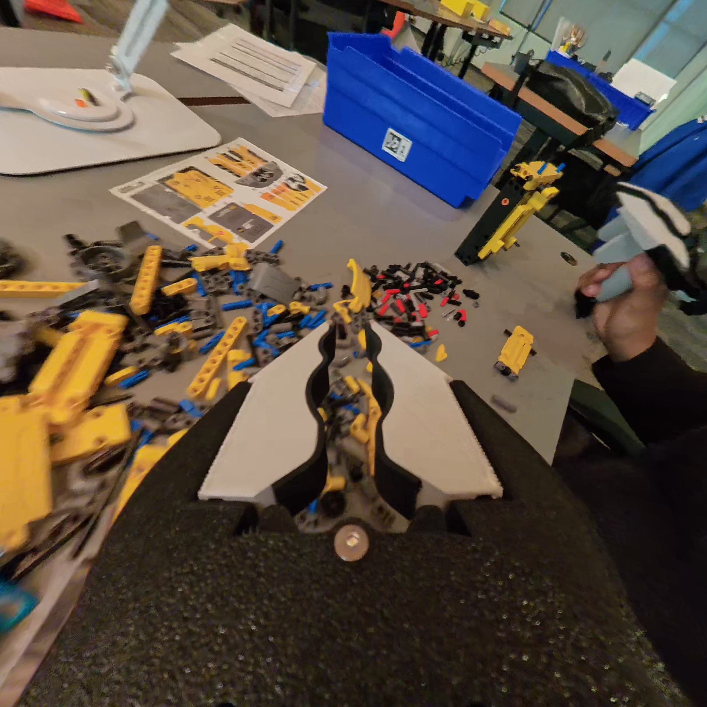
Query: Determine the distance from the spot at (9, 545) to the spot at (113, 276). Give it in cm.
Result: 15.9 centimetres
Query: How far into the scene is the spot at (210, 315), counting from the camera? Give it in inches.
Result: 8.8 inches
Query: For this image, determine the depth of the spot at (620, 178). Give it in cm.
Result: 142.7 centimetres
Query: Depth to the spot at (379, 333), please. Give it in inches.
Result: 4.8 inches
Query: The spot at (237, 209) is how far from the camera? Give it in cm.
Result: 30.8 centimetres
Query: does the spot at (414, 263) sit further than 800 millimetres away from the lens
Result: No
